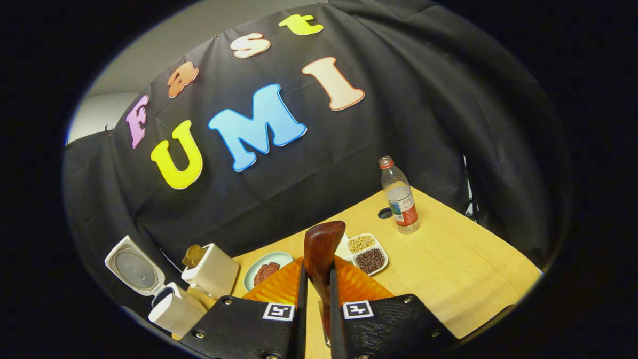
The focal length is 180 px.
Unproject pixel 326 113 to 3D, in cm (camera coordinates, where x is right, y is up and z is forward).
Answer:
(3.1, 30.2, 65.0)

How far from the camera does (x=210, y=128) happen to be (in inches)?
24.48

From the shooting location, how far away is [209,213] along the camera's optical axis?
696 millimetres

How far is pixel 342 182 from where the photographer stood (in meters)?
0.718

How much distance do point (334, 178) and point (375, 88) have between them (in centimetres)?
48.2

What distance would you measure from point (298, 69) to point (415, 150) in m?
0.639

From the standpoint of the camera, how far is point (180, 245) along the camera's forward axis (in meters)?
0.699

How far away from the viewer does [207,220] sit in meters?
0.701

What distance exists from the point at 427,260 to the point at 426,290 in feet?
0.264

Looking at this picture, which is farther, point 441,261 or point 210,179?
point 210,179

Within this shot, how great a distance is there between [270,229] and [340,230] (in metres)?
0.723

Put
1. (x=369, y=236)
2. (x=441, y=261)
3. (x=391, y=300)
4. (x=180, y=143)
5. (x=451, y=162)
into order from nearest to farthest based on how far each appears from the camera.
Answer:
(x=391, y=300)
(x=441, y=261)
(x=369, y=236)
(x=451, y=162)
(x=180, y=143)

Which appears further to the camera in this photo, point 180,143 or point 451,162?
point 180,143

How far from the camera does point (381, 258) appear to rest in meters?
0.335

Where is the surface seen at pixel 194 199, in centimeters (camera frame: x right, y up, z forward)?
(-60.5, -10.5, 67.1)

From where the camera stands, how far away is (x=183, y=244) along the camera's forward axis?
70.3cm

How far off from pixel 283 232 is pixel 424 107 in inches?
33.88

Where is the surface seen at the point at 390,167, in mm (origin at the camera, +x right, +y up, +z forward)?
(150, 29, 341)

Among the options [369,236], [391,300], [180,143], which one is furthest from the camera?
[180,143]

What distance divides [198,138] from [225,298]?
80.2cm

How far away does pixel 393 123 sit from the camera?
65.8cm

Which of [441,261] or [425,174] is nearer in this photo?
[441,261]

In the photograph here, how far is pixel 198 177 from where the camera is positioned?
656 millimetres
